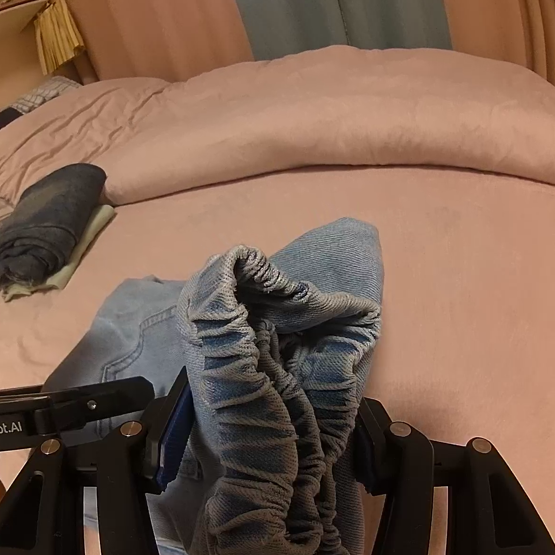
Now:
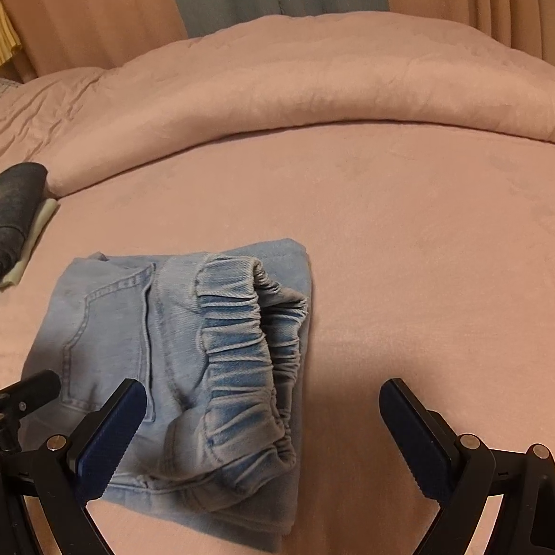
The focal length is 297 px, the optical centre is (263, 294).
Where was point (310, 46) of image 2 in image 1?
[387, 82]
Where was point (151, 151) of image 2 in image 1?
[224, 171]
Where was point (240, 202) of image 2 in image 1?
hidden
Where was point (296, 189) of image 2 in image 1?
[387, 233]
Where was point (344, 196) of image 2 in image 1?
[437, 247]
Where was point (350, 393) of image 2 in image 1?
hidden
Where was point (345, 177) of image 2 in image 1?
[435, 226]
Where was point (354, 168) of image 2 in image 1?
[444, 218]
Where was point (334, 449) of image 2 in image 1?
hidden
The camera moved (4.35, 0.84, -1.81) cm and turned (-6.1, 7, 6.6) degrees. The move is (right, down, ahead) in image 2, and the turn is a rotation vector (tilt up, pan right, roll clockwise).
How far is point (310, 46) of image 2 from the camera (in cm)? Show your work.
In image 1: (387, 82)
Lens distortion: too large to triangulate
Depth ≈ 41.5 cm
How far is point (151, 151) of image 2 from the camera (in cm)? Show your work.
In image 1: (224, 171)
Lens distortion: too large to triangulate
Depth ≈ 38.8 cm
